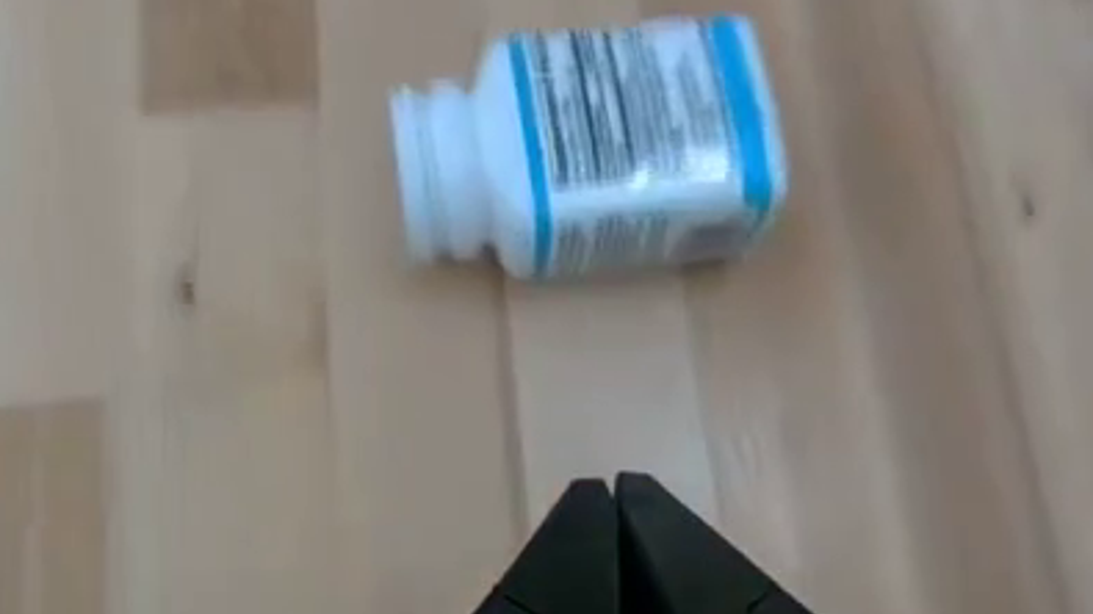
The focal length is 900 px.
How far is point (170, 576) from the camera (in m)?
0.198
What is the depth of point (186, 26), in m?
0.237
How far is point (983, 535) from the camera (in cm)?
20.8
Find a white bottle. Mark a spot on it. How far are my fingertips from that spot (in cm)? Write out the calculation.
Where the fingertips would meet: at (610, 519), depth ≈ 10.9 cm
White bottle: at (599, 164), depth ≈ 18.8 cm
Ahead = object depth - fingertip depth = 18.8 - 10.9 = 7.9 cm
Right of the fingertips ≈ 0.5 cm
Down from the fingertips ≈ -6.1 cm
Total distance = sqrt(ahead^2 + right^2 + down^2) = sqrt(7.9^2 + 0.5^2 + (-6.1)^2) = 10.0 cm
